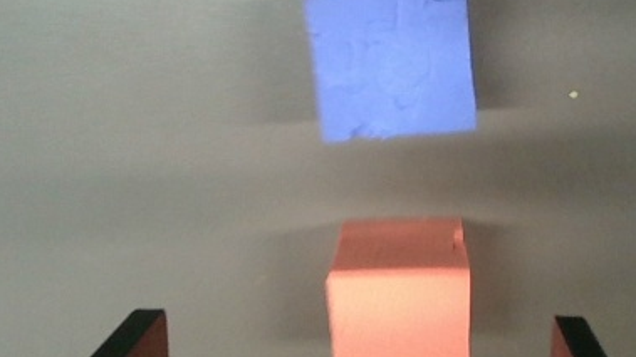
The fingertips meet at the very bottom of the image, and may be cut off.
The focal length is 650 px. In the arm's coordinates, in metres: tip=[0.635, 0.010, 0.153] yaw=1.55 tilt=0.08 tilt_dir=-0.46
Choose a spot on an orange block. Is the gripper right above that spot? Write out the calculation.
Orange block: at (398, 284)
Going straight down, the gripper lands at: (391, 179)
Offset right in the picture ≈ 0.006 m
Offset up in the picture ≈ -0.027 m
Picture right, in the arm's axes = (cos(yaw), sin(yaw)) = (cos(1.55), sin(1.55)) = (0.021, 1.000)
Picture up, in the arm's axes = (-sin(yaw), cos(yaw)) = (-1.000, 0.021)
Move = offset right · picture right + offset up · picture up = 0.006 · (0.021, 1.000) + (-0.027) · (-1.000, 0.021) = (0.027, 0.005) m
Target = tip + move = (0.635, 0.010) + (0.027, 0.005) = (0.662, 0.015) m
Length of the move = √(0.027² + 0.005²) = 0.027 m
Lined up (within 0.02 m)? 0.027 ≥ 0.02, so no
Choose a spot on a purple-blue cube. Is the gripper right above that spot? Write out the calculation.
Purple-blue cube: at (390, 47)
Going straight down, the gripper lands at: (391, 179)
Offset right in the picture ≈ 0.005 m
Offset up in the picture ≈ 0.070 m
Picture right, in the arm's axes = (cos(yaw), sin(yaw)) = (cos(1.55), sin(1.55)) = (0.021, 1.000)
Picture up, in the arm's axes = (-sin(yaw), cos(yaw)) = (-1.000, 0.021)
Move = offset right · picture right + offset up · picture up = 0.005 · (0.021, 1.000) + 0.070 · (-1.000, 0.021) = (-0.070, 0.006) m
Target = tip + move = (0.635, 0.010) + (-0.070, 0.006) = (0.565, 0.016) m
Length of the move = √((-0.070)² + 0.006²) = 0.070 m
Lined up (within 0.02 m)? 0.070 ≥ 0.02, so no
